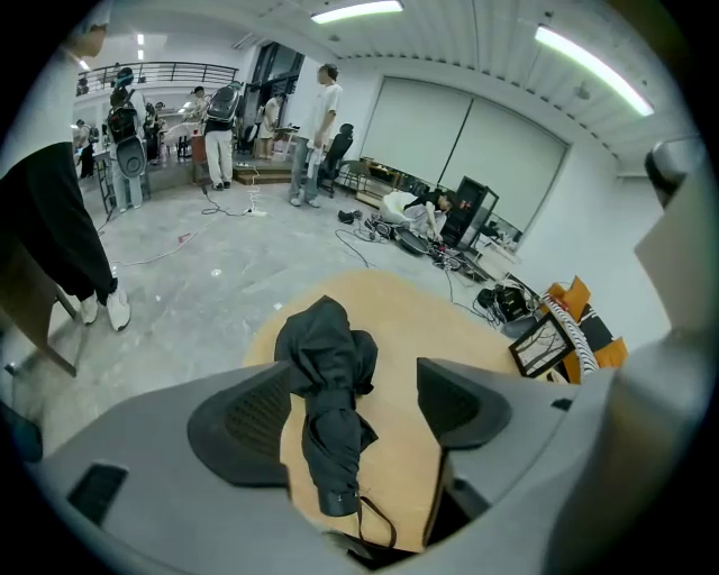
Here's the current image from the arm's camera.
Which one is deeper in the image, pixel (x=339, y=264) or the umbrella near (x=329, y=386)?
Pixel (x=339, y=264)
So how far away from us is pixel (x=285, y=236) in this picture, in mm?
Approximately 1274 mm
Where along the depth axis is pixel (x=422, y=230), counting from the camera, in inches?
Approximately 77.9 in
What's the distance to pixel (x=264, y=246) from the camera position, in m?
Approximately 1.103 m
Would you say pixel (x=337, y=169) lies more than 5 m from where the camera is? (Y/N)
N
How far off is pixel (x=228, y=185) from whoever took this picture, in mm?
Approximately 1780 mm
